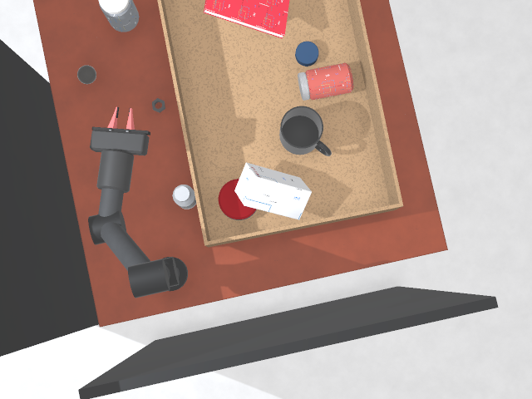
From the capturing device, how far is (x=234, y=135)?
1857mm

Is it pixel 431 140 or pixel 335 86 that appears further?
pixel 431 140

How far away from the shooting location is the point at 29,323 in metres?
1.910

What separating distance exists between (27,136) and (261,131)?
742mm

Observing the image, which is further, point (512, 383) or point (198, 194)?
point (512, 383)

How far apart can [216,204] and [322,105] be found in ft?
1.010

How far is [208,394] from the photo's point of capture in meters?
2.683

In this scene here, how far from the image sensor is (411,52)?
2.775m

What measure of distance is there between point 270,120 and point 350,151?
0.182m

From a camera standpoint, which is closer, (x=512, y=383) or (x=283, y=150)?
(x=283, y=150)

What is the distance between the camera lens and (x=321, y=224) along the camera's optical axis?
184.1 cm

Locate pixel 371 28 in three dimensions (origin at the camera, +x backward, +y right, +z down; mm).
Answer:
(-1880, 228, -367)

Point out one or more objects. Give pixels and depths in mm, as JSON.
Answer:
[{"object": "ball", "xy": [86, 74], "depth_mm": 1829}, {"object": "cylinder", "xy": [307, 53], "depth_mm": 1848}]

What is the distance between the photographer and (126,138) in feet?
5.338

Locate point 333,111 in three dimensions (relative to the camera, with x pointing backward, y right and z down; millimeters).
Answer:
(-1862, 144, -187)

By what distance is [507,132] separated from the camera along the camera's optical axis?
9.040ft

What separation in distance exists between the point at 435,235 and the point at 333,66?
0.415m

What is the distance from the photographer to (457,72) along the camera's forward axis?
9.089ft
